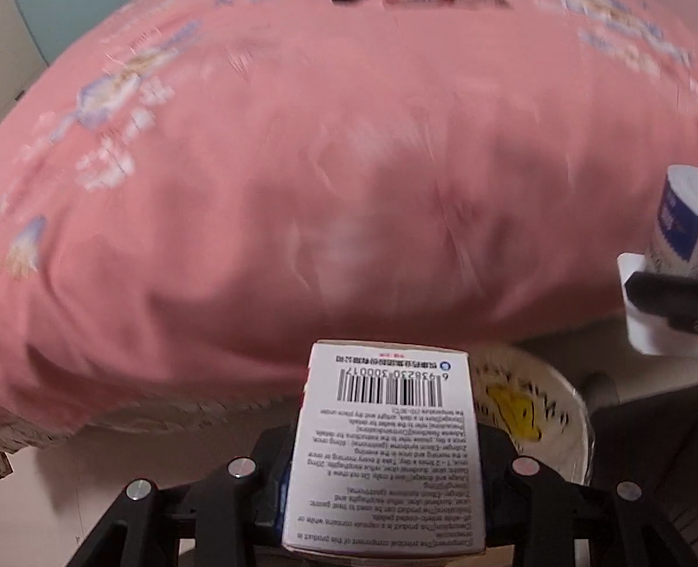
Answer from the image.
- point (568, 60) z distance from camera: 7.1 in
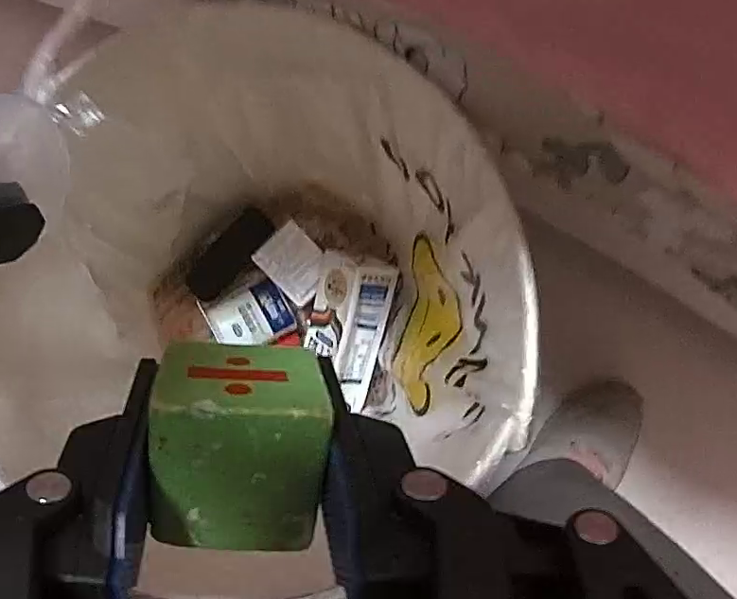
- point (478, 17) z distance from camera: 4.0 in
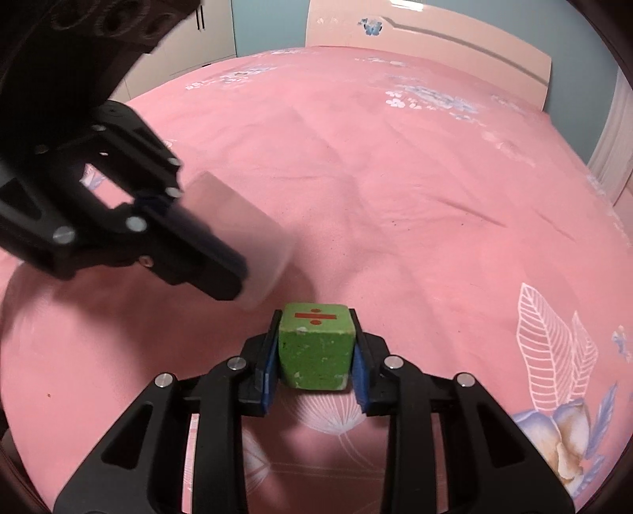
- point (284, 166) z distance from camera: 8.3 in
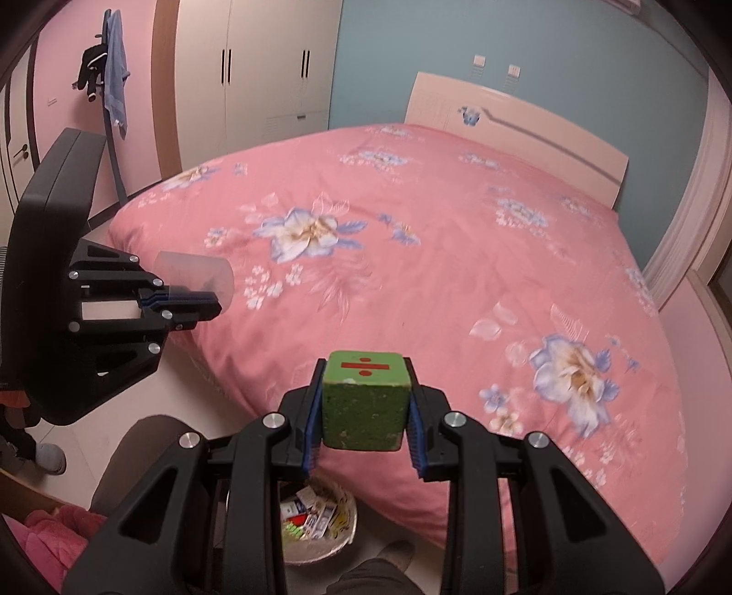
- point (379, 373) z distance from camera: 3.7 in
